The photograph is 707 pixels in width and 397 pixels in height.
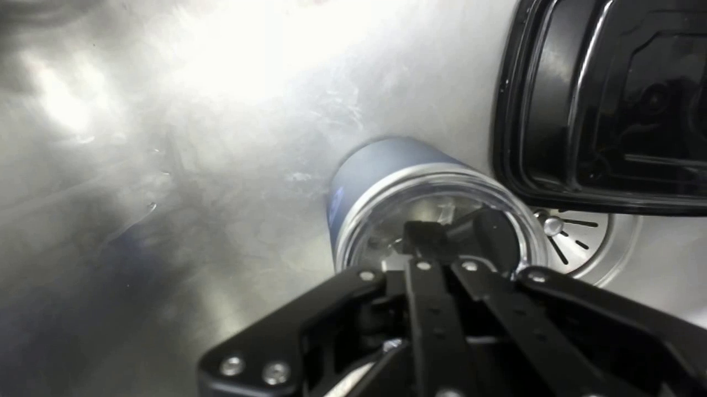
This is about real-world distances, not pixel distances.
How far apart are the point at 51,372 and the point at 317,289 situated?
0.486ft

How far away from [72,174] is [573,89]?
0.290 meters

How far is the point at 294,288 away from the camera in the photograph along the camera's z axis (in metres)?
0.295

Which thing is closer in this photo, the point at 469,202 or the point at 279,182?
the point at 469,202

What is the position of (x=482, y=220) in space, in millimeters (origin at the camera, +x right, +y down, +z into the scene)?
(58, 9, 181)

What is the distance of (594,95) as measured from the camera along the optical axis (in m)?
0.217

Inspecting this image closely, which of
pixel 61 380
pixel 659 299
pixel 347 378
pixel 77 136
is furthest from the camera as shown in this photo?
pixel 659 299

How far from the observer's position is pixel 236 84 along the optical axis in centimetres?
25.0

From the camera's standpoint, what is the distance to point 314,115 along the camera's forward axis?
259 millimetres

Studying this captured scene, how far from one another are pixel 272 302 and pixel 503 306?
22.6 cm

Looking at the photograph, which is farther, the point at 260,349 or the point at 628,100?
the point at 628,100

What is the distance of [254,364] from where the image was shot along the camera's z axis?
0.086 m

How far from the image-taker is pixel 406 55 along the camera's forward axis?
0.254 meters

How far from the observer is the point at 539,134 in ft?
0.797

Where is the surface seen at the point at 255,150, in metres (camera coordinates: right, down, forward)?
(-0.063, -0.032, 0.263)

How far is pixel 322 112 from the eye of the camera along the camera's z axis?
25.9 centimetres

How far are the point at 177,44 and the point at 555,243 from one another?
0.292 m
